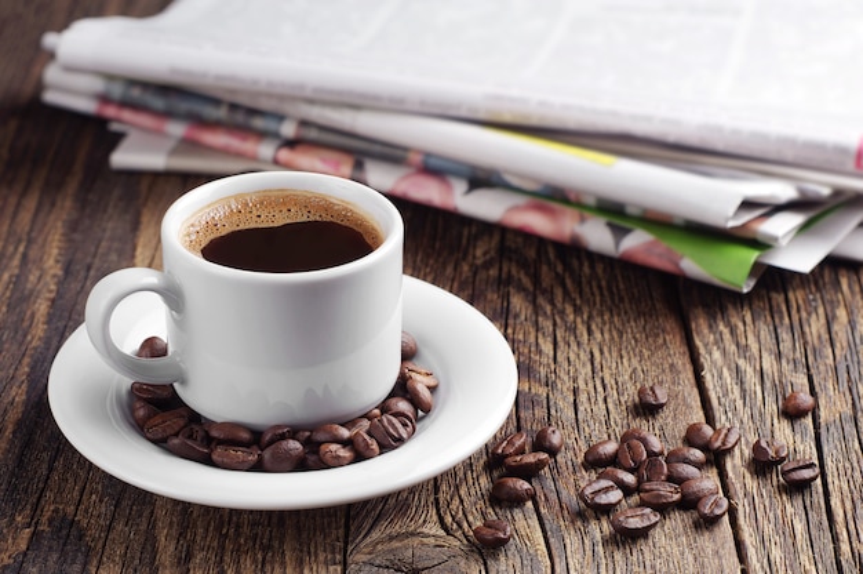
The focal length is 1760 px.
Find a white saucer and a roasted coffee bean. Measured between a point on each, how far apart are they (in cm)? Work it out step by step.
White saucer: pixel (392, 471), depth ≈ 42.3 cm
Roasted coffee bean: pixel (634, 522), depth ≈ 43.9 cm
Offset in the image plane ≈ 6.2 cm
Depth offset = 43.9 - 42.3 = 1.6 cm
Straight-line distance = √(offset in the image plane² + depth offset²) = √(6.2² + 1.6²) = 6.4 cm
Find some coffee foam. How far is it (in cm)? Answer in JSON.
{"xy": [273, 215], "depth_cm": 46.8}
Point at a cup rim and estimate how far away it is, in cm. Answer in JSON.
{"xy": [283, 182], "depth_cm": 47.0}
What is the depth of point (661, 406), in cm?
49.1
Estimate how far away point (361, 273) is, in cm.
43.2
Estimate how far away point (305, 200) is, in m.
0.470
